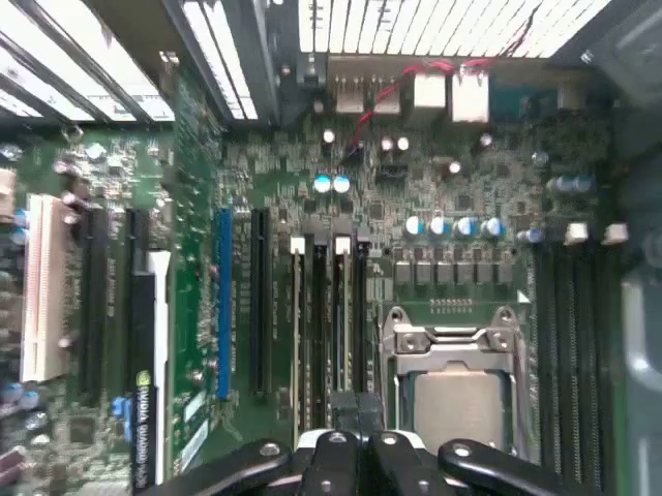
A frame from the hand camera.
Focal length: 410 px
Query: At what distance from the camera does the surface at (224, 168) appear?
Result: 8.2 in.
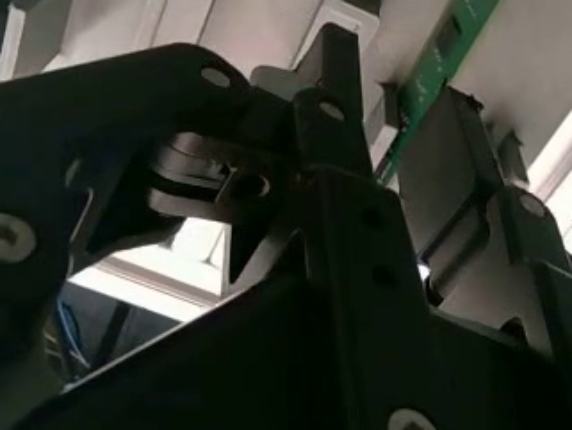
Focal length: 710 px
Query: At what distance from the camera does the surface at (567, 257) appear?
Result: 4.5 in.
